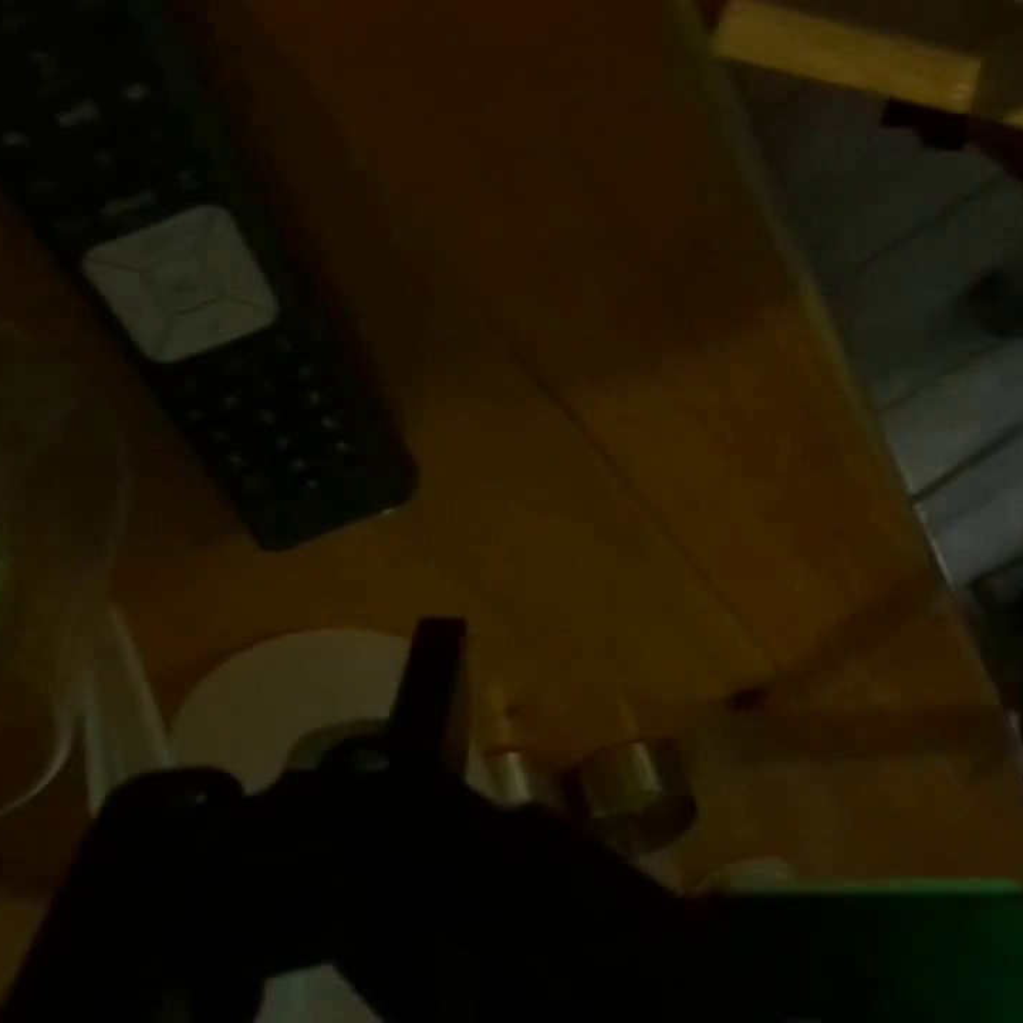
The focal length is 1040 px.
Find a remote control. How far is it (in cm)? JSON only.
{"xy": [58, 76], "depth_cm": 19.9}
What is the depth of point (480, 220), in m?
0.276
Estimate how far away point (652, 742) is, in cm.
48.9
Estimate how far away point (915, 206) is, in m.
1.318
